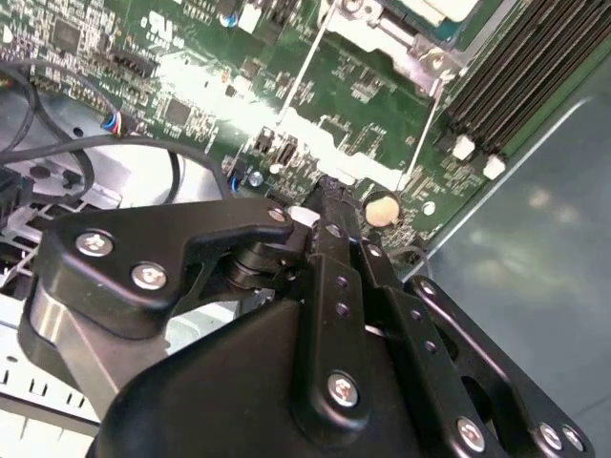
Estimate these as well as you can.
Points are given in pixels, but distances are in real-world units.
d(point [518, 321], point [265, 243]):
226 millimeters
point [391, 148] camera depth:
201 millimeters
camera-to-point [173, 90] distance:
188 millimeters
3D dist point [438, 172] to point [394, 31]:
78 millimeters
closer: point [438, 172] or point [518, 321]:
Point [438, 172]
shallower of point [485, 287] and point [394, 31]:
Point [394, 31]
range to point [265, 243]:
107 millimeters
